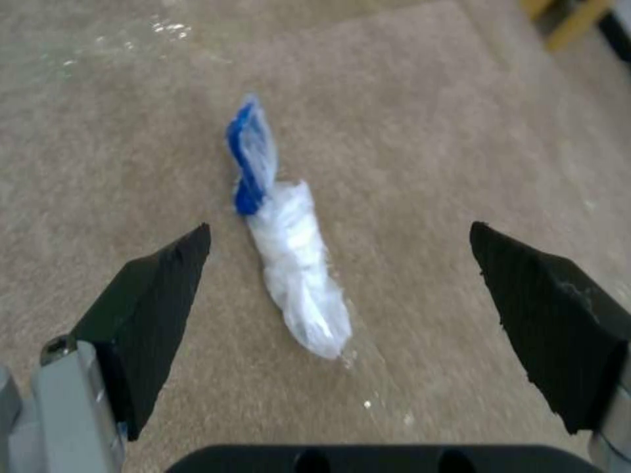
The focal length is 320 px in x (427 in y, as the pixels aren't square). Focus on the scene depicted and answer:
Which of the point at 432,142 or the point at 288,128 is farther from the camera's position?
the point at 432,142

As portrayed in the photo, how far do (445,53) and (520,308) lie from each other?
522mm

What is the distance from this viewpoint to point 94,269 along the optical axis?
0.743 ft

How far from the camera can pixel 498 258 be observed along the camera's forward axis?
0.108 meters

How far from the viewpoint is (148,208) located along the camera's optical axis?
0.255 meters

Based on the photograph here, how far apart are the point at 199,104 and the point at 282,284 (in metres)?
0.153

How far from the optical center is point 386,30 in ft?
1.563

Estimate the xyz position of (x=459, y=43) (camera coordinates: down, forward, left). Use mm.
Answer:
(-256, 564, -256)

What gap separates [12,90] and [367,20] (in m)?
0.408

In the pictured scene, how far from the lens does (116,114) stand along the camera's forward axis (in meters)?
0.267

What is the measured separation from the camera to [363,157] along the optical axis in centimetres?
37.6

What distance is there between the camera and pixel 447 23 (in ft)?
1.866

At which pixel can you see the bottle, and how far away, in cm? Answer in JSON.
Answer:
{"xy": [296, 276], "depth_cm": 26.7}

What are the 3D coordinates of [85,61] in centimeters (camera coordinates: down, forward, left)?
(-11.1, 26.9, 19.6)

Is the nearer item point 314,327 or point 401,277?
point 314,327

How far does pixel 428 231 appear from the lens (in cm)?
38.4

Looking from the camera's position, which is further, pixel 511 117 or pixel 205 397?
pixel 511 117

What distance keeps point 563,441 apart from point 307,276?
354 mm
